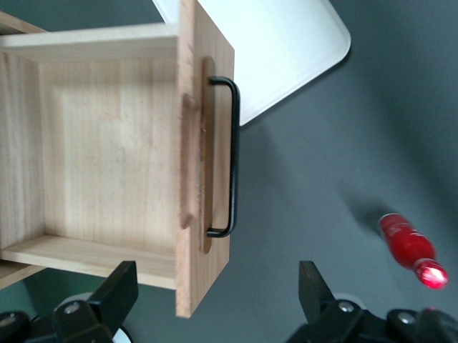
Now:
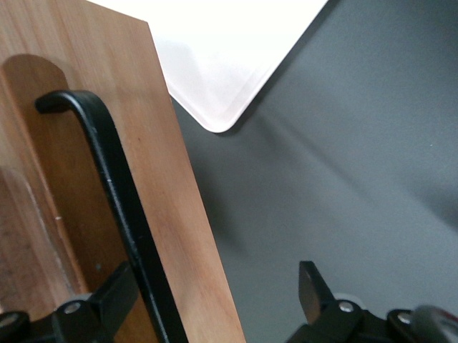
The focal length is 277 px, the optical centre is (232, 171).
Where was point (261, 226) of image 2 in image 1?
[241, 200]
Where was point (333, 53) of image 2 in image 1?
[318, 100]
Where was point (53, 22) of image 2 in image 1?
[214, 43]
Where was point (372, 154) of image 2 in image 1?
[325, 166]
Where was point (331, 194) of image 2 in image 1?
[295, 186]
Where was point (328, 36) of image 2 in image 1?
[318, 89]
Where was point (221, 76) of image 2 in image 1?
[244, 91]
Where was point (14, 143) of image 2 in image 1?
[200, 92]
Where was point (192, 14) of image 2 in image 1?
[236, 45]
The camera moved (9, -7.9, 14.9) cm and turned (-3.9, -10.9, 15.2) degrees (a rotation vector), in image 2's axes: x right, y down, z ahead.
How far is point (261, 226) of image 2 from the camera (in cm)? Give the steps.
Same point in image 1: (241, 200)
Lens distortion: small
With the camera's turn undone = (241, 200) rotated by (3.9, 10.9, -15.2) degrees = (299, 171)
Parallax in y = 171 - 226 = -55 px
Pixels from centre = 171 - 171 = 0 px
Depth = (focal length * move down - pixels from centre * move ahead) / parallax = (277 * (-7.9) - 0 * 14.9) / (-55) = (-2188.3 - 0) / (-55) = -2188.3 / (-55) = 39.8 cm
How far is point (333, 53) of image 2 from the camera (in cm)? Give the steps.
Same point in image 1: (318, 100)
Lens distortion: small
With the camera's turn undone = (318, 100) rotated by (3.9, 10.9, -15.2) degrees = (355, 44)
Parallax in x = 355 - 333 = 22 px
Pixels from centre = 355 - 232 = 123 px
Depth = (focal length * move right - pixels from centre * move ahead) / parallax = (277 * 9 - 123 * 14.9) / 22 = (2493 - 1832.7) / 22 = 660.3 / 22 = 30.0 cm
